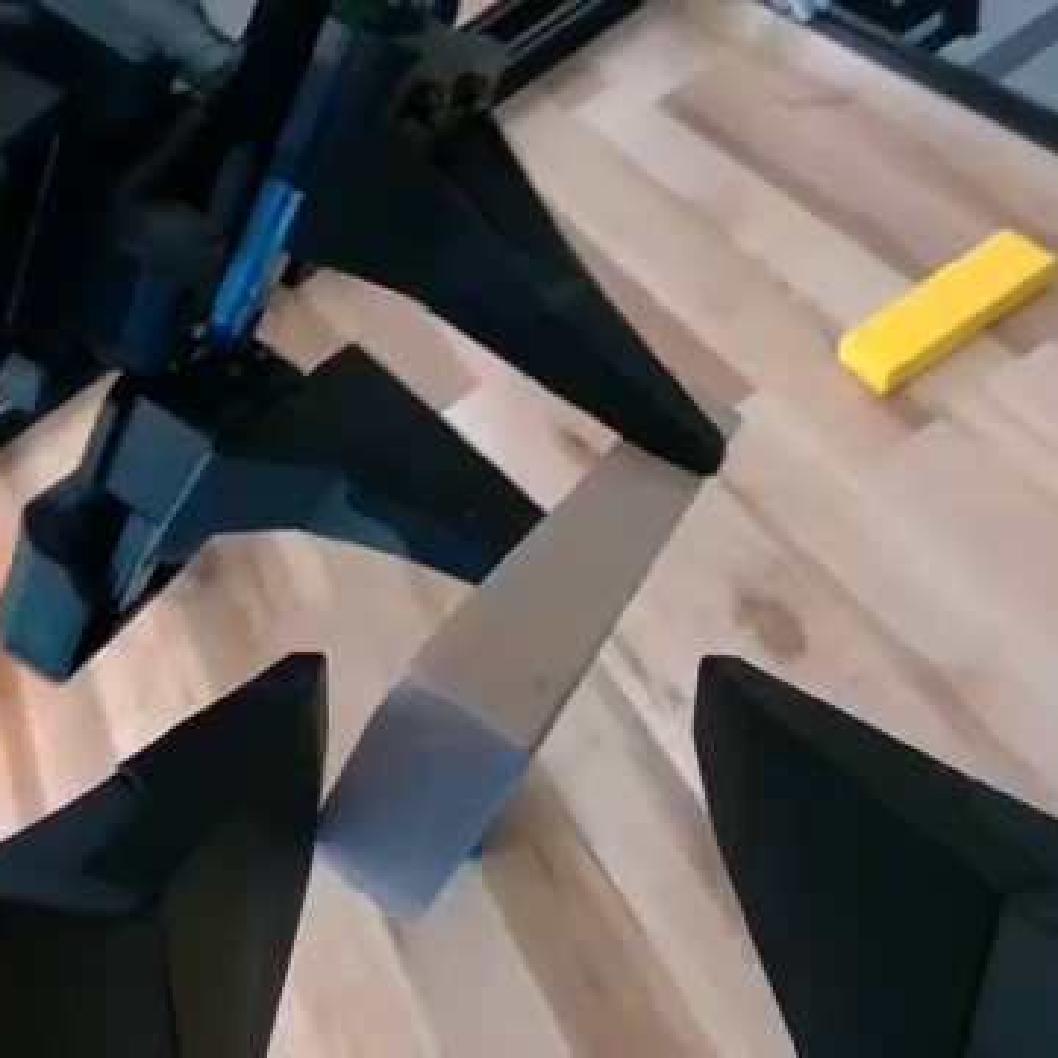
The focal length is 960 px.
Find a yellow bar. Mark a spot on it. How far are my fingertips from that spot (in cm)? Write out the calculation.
Where the fingertips would meet: at (529, 704), depth ≈ 11.0 cm
Yellow bar: at (1000, 274), depth ≈ 41.0 cm
Forward = object depth - fingertip depth = 41.0 - 11.0 = 30.0 cm
Right of the fingertips ≈ 23.3 cm
Down from the fingertips ≈ -13.3 cm
Total distance = √(forward² + right² + down²) = √(30.0² + 23.3² + (-13.3)²) = 40.2 cm
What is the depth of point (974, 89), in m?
0.487
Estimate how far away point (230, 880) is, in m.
0.071
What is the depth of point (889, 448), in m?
0.405
